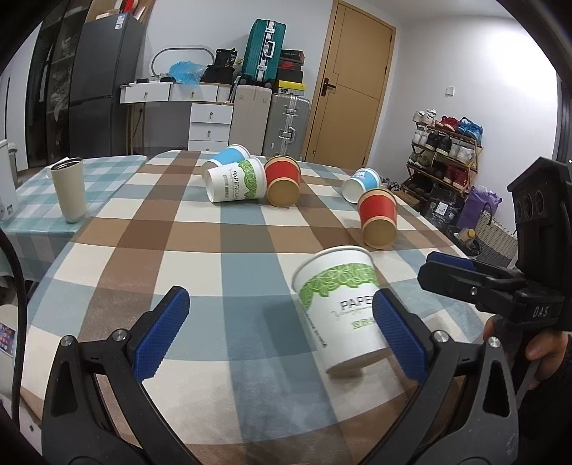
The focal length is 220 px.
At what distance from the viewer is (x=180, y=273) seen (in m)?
0.228

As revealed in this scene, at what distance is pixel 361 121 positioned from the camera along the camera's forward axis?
115.36 inches

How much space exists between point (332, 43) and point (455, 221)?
2.734m

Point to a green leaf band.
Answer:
(337,280)

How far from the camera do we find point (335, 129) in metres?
2.890

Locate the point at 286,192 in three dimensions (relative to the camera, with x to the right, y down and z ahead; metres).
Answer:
(0.011, -0.066, 0.393)

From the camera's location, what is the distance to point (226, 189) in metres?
0.359

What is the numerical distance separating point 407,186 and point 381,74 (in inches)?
79.05

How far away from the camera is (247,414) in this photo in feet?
0.390

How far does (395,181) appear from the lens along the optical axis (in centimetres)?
282.1

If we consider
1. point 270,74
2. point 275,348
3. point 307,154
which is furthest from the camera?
point 307,154

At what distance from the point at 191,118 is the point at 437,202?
226.4 centimetres

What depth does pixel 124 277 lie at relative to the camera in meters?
0.199

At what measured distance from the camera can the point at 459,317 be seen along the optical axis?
229mm

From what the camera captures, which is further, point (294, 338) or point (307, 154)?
point (307, 154)

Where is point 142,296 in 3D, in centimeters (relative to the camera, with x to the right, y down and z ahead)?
(-14.3, 7.0, 18.8)

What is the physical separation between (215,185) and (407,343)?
1.123 feet

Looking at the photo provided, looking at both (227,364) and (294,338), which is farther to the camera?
(294,338)

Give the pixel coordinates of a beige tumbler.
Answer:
[70, 190]
